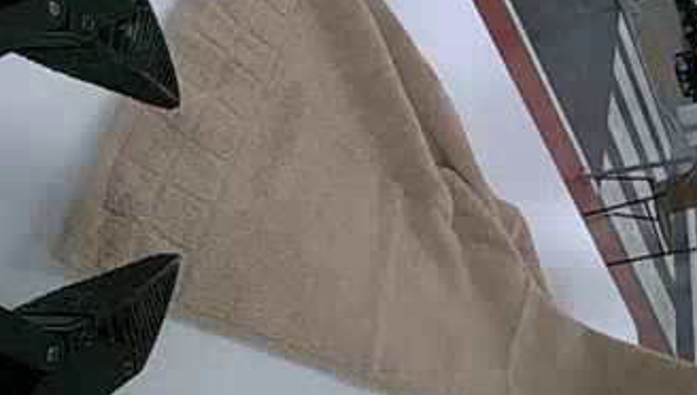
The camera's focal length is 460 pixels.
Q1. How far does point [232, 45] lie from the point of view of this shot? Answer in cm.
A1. 28.8 cm, roughly.

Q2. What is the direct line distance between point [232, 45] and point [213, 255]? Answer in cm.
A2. roughly 13.3 cm

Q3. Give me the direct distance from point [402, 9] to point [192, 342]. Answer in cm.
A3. It's about 35.6 cm.

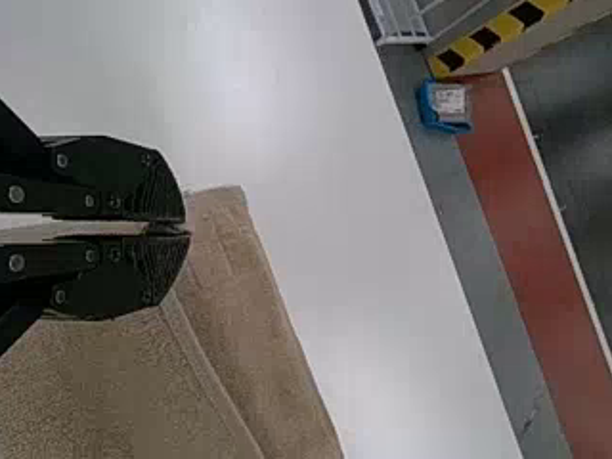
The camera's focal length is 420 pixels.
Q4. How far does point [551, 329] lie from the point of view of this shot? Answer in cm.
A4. 226.0 cm, roughly.

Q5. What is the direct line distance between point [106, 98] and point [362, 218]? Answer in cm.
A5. roughly 24.3 cm

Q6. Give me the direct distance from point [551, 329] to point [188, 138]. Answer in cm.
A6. It's about 251.9 cm.

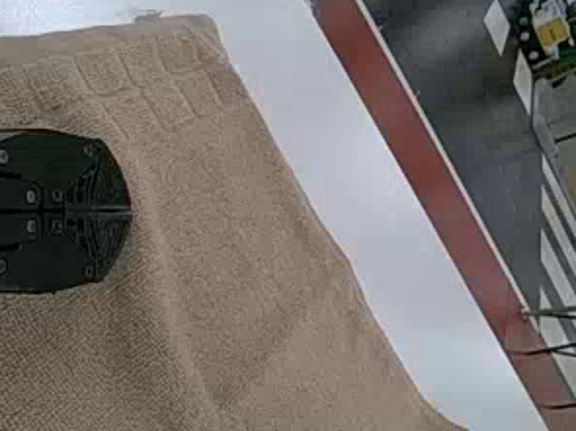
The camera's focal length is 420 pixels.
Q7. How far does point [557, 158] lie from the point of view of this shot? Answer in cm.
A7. 602.0 cm, roughly.

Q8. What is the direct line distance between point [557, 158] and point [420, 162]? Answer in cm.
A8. roughly 449.8 cm

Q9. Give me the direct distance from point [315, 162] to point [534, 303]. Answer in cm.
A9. It's about 380.7 cm.

